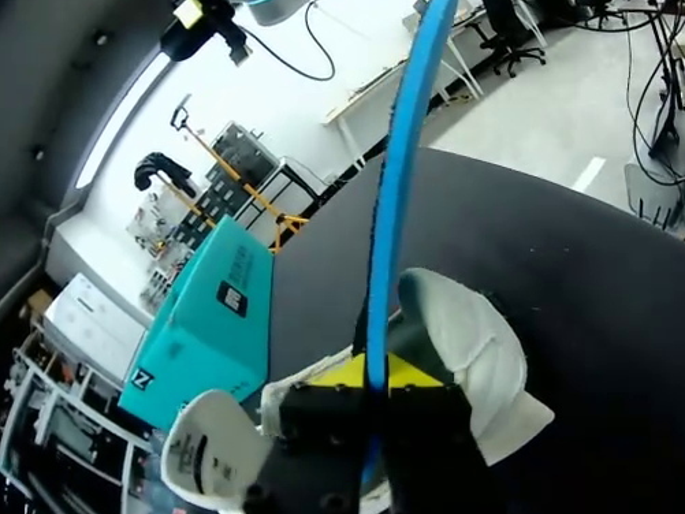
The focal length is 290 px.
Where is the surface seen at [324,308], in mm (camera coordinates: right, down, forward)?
(-24, 68, 380)

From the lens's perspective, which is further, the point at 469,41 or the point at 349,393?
the point at 469,41

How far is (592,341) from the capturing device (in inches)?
4.88

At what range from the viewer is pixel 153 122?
93.66 inches

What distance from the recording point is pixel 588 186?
0.939 meters

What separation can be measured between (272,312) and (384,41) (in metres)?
3.160

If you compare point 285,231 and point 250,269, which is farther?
point 285,231

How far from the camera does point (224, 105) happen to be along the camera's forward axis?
2.494m

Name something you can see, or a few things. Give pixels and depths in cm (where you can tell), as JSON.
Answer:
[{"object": "shoe", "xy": [476, 358], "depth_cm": 9.4}, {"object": "insole", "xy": [401, 166]}]

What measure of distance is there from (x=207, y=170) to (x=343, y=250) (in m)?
2.859

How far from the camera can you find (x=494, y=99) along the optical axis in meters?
2.103

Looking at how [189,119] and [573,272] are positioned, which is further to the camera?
[189,119]

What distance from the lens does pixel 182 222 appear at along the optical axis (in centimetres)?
256.1

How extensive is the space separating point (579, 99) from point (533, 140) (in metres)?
0.592

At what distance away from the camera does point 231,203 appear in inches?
101.93

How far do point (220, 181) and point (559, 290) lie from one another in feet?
9.043

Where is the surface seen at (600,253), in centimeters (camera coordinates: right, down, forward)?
(19.1, -0.2, 15.0)

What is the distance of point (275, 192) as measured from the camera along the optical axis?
3.017 m
